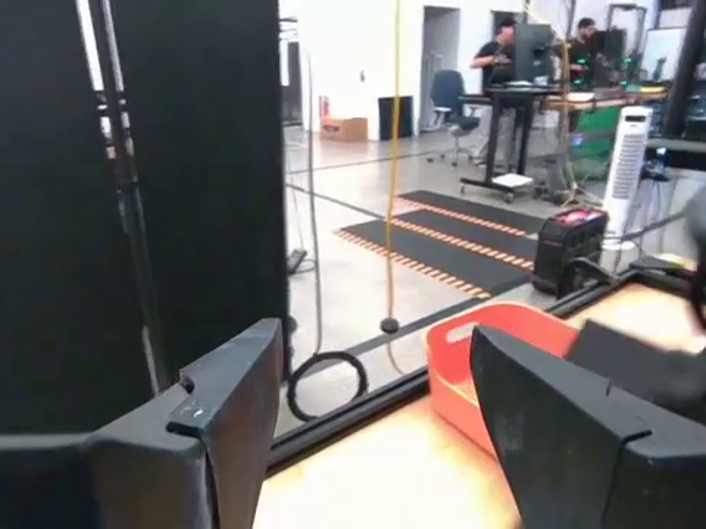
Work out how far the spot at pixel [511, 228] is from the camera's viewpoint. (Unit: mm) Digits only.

3610

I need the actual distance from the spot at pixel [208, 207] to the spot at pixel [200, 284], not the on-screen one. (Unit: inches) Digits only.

9.1

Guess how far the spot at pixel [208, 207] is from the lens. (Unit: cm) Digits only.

137.8

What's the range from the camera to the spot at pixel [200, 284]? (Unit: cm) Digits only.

142.3

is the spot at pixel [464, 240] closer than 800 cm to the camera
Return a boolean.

True

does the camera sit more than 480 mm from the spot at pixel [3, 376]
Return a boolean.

True

